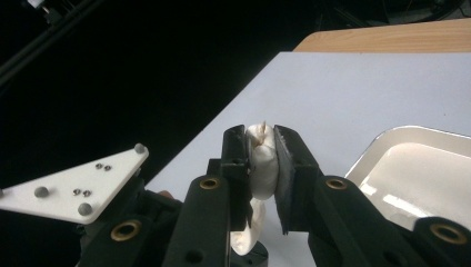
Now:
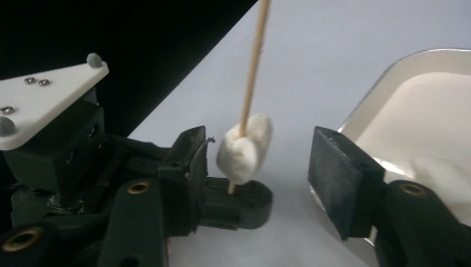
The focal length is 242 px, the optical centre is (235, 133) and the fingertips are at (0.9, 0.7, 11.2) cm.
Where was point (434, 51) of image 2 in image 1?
[409, 127]
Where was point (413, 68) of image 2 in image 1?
[395, 138]
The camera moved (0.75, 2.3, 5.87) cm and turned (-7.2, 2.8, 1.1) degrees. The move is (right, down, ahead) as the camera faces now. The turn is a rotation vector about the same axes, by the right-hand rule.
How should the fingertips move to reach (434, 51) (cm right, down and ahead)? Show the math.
Match in image 1: (409, 127)
Lens distortion: small
Without the rotation = (409, 127) rotated by (7.2, -2.8, -1.1) degrees = (393, 94)
Disparity in y = 94 - 51 = 43 px
Pixels from centre = 94 - 133 = -39 px
Depth = (focal length · move down - pixels from centre · move ahead) / disparity = (242 · 2.3 - (-39) · 5.87) / 43 = (556.6 - (-228.93)) / 43 = 785.53 / 43 = 18.3 cm
Right of the camera ≈ 15.3 cm
Down from the camera ≈ -6.2 cm
Offset = (right, down, depth) - fingertips = (15.3, -6.2, 18.3) - (0.9, 0.7, 11.2) = (14.4, -6.9, 7.1) cm
Between the fingers? no
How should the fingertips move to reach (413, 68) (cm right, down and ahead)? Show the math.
Match in image 1: (395, 138)
Lens distortion: small
Without the rotation = (395, 138) rotated by (7.2, -2.8, -1.1) degrees = (379, 105)
Disparity in y = 105 - 68 = 37 px
Pixels from centre = 105 - 133 = -28 px
Depth = (focal length · move down - pixels from centre · move ahead) / disparity = (242 · 2.3 - (-28) · 5.87) / 37 = (556.6 - (-164.36)) / 37 = 720.96 / 37 = 19.5 cm
Right of the camera ≈ 14.5 cm
Down from the camera ≈ -5.3 cm
Offset = (right, down, depth) - fingertips = (14.5, -5.3, 19.5) - (0.9, 0.7, 11.2) = (13.6, -6.0, 8.3) cm
Between the fingers? no
